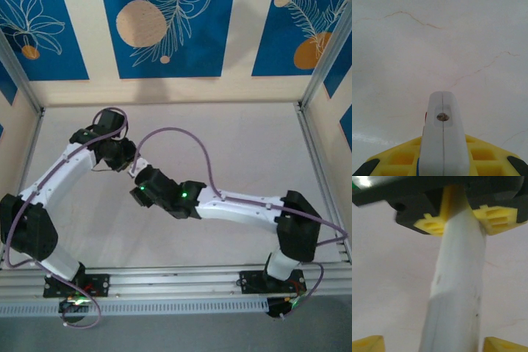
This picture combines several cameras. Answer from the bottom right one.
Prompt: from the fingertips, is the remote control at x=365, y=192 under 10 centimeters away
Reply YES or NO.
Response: YES

